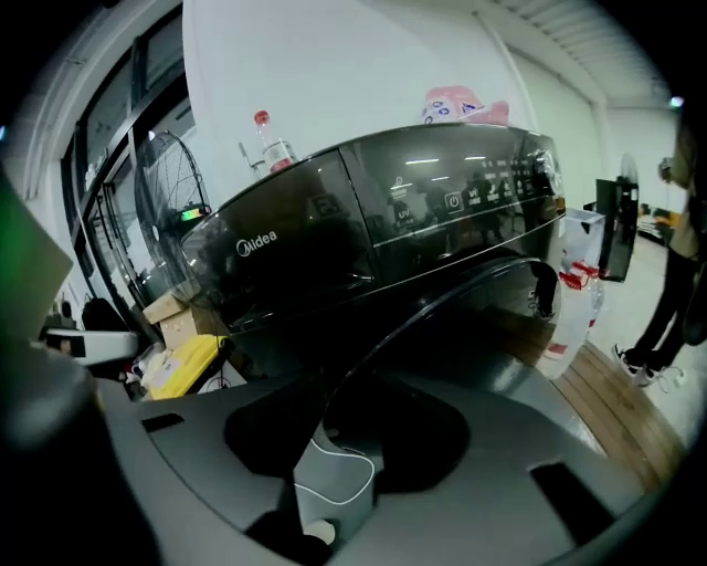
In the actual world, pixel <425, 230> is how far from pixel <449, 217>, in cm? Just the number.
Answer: 2.8
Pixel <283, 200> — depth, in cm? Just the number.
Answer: 13.0
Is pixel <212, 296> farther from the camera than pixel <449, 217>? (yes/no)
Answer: Yes.
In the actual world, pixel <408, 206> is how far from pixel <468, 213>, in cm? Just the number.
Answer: 6.6
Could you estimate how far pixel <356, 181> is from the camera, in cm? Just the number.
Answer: 12.5
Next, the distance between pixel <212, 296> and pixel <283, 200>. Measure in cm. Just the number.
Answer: 14.4
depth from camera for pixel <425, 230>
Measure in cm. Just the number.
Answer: 14.1
